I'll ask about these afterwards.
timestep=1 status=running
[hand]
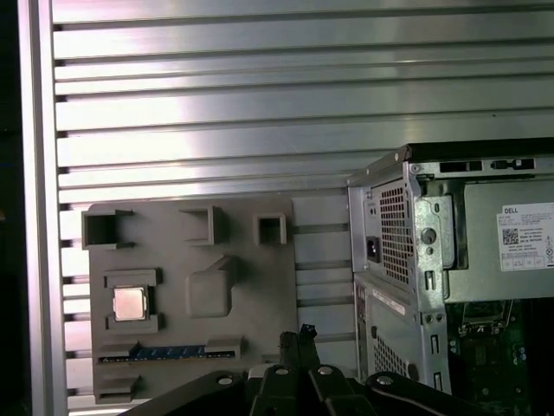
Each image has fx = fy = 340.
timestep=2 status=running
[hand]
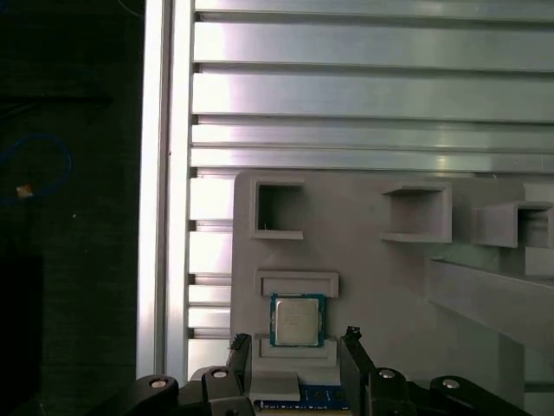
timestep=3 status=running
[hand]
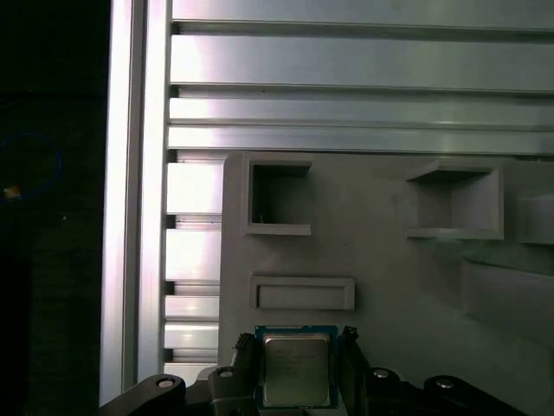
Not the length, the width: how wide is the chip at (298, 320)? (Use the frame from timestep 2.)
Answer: Width-wise, the chip at (298, 320) comes in at 3.8 cm.
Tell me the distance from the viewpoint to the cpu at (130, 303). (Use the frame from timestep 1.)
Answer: Judging by eye, the cpu at (130, 303) is 35.0 cm from the camera.
